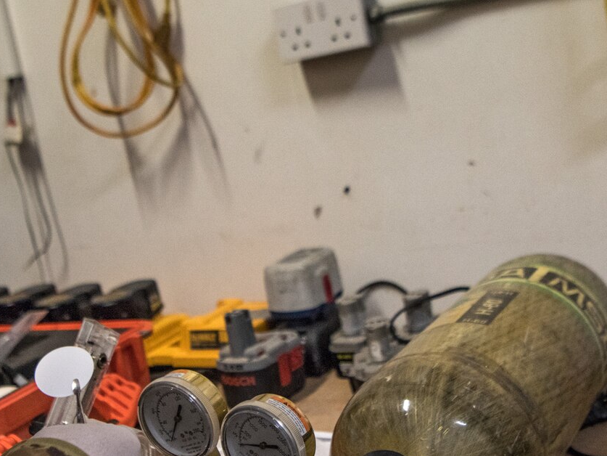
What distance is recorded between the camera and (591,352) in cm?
97

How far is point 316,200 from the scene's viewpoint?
1.47 meters

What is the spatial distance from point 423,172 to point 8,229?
907 mm

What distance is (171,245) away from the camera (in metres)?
1.60

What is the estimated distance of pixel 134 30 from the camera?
4.99ft

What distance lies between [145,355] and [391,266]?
45 centimetres

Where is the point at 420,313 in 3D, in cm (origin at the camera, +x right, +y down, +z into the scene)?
(17, 13, 126)

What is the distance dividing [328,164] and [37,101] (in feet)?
2.03

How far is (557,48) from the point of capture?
1.26 m

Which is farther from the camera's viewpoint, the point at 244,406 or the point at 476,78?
the point at 476,78

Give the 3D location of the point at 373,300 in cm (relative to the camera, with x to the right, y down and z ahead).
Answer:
(12, 13, 147)

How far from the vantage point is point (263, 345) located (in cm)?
118

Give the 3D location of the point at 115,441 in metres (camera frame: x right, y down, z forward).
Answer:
(-0.17, 0.19, 0.72)

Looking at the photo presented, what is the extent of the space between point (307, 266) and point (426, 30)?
406 mm

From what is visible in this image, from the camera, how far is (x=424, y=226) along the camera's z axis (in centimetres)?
141

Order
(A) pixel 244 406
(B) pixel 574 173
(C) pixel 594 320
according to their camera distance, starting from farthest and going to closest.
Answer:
(B) pixel 574 173
(C) pixel 594 320
(A) pixel 244 406

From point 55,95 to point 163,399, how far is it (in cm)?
100

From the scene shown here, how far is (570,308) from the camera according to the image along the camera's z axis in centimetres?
98

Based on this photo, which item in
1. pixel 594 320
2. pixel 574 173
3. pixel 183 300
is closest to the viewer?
pixel 594 320

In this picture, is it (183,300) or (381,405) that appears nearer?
(381,405)

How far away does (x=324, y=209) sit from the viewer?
1468mm

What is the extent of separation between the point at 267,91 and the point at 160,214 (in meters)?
0.33

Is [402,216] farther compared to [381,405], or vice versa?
[402,216]
